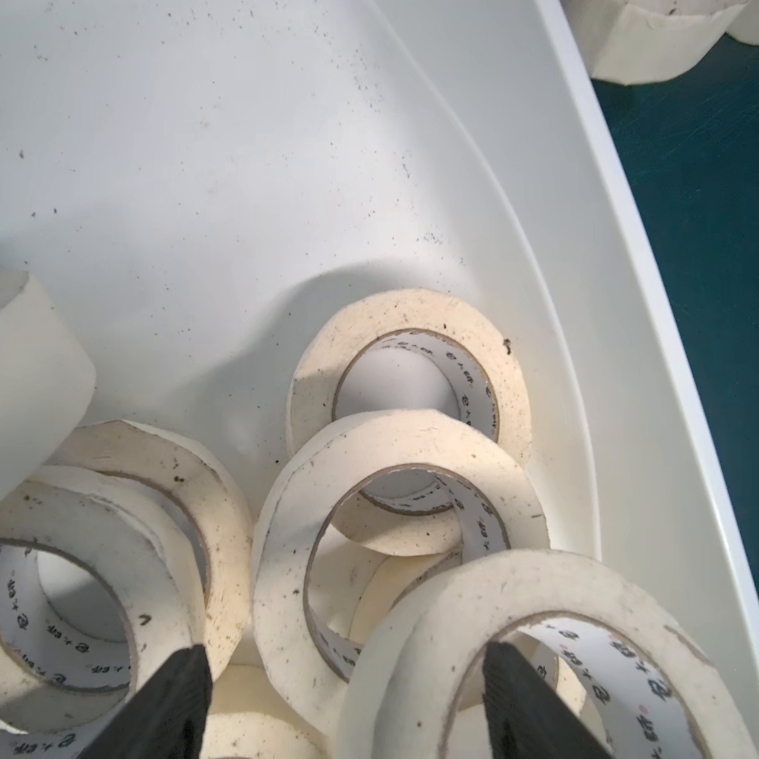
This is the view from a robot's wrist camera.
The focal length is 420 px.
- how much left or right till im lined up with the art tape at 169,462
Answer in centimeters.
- About 7.2 cm left, I think.
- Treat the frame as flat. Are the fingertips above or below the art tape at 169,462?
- The fingertips appear below the art tape at 169,462 in the frame.
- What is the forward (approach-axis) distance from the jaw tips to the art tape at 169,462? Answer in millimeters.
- 77 mm.
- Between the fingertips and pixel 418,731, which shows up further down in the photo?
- Pixel 418,731 is further down in the photo.
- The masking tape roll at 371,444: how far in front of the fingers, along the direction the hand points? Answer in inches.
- 2.6 in forward.
